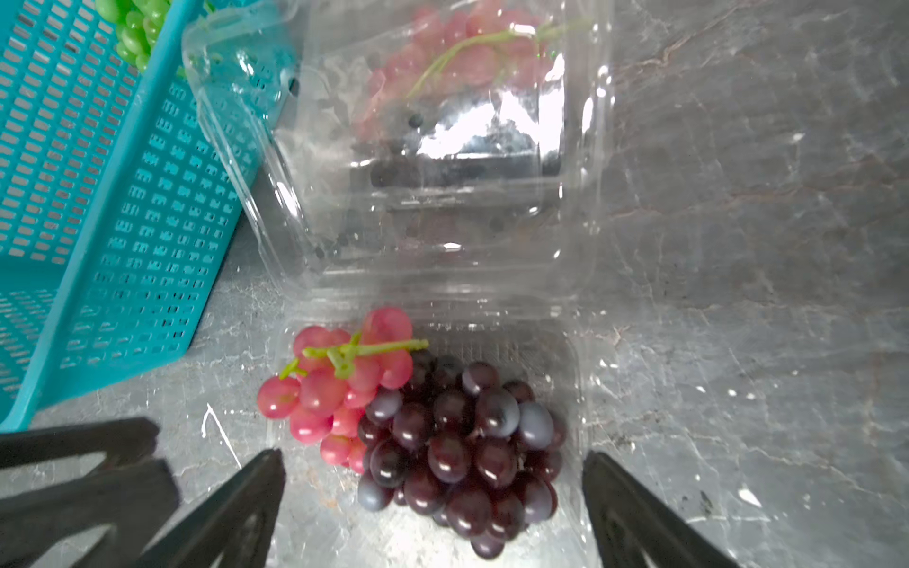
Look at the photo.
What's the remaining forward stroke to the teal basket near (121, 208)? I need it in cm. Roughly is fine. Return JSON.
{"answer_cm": 12}
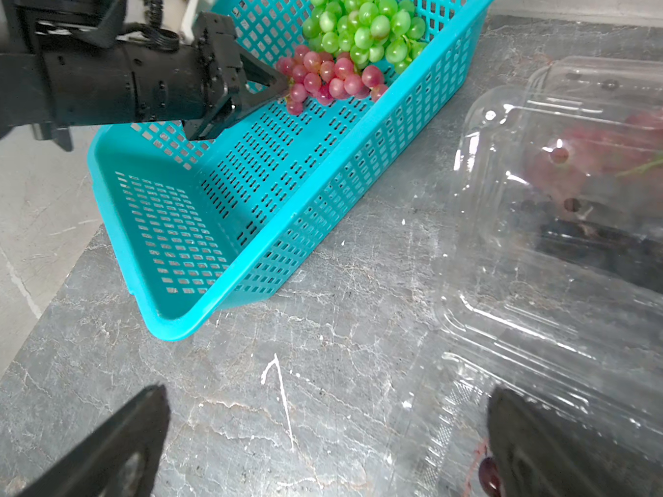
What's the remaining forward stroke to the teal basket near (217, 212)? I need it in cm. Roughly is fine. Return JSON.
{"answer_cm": 27}
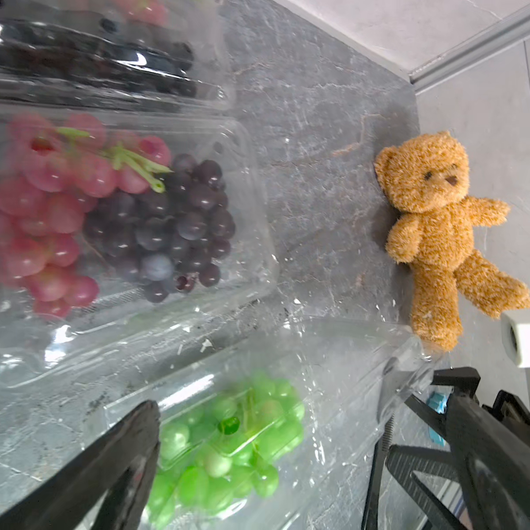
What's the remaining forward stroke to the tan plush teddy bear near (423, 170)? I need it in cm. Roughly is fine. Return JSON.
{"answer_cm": 37}
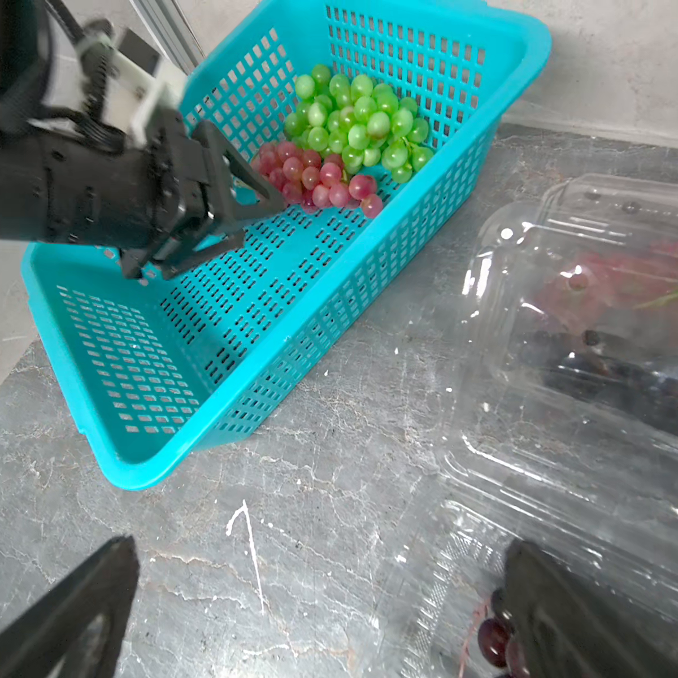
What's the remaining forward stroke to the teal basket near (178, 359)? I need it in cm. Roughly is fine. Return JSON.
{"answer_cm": 23}
